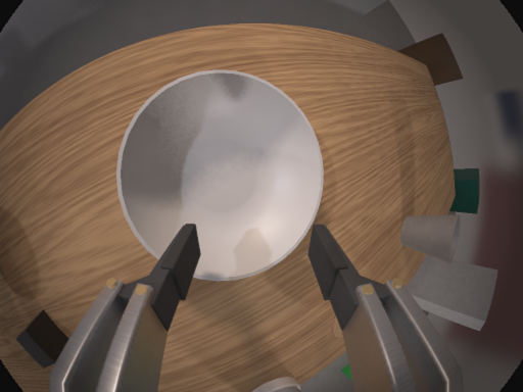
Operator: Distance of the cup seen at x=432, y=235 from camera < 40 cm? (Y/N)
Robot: Y
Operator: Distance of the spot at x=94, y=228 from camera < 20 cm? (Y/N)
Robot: Y
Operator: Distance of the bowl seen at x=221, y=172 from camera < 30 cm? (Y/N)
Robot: Y
